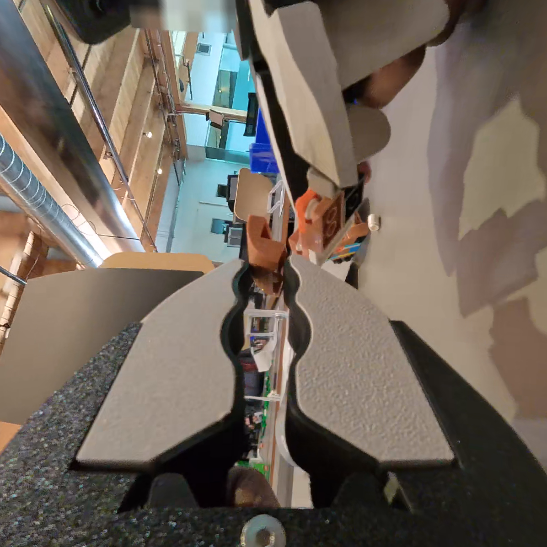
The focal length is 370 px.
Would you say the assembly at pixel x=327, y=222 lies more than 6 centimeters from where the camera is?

yes

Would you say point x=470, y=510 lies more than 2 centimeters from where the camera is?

yes

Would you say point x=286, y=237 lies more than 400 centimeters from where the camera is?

no

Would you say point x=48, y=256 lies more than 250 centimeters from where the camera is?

yes

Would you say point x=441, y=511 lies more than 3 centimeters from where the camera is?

yes

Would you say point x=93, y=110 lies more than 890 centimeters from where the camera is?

no

